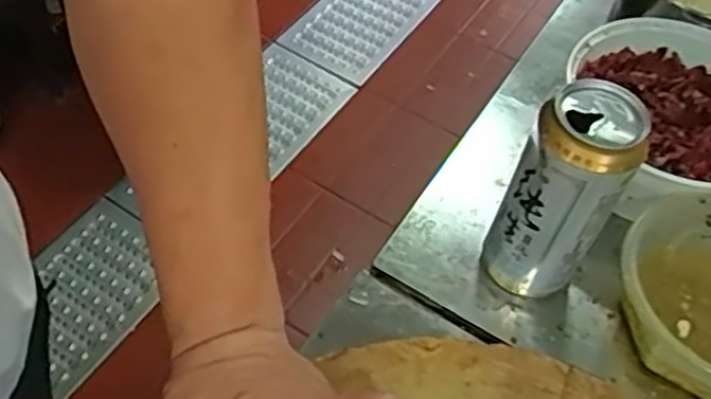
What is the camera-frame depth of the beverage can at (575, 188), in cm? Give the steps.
Edge pixels: (613, 83), (524, 296)
True size across the view ≈ 15.0 cm
Size in pixels = √((613 - 524)² + (296 - 83)²) = 231 px
Focal length ≈ 780 px
Distance from the camera = focal length · true size / size in pixels = 780 · 15.0 / 231 = 50.6 cm
